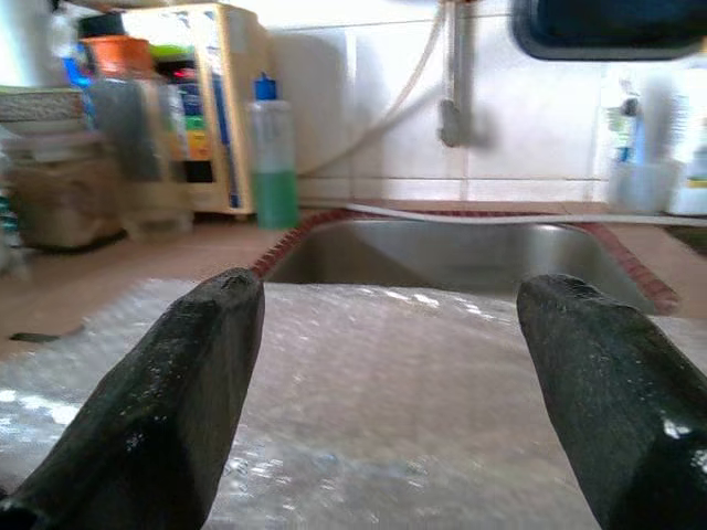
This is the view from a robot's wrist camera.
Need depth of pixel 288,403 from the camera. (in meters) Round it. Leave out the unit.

0.25

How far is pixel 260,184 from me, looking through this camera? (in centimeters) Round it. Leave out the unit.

58

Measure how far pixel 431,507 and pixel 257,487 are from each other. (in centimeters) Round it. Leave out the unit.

9

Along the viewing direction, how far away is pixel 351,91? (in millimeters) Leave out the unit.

693

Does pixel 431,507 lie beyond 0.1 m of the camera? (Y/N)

Y

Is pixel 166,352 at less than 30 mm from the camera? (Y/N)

N

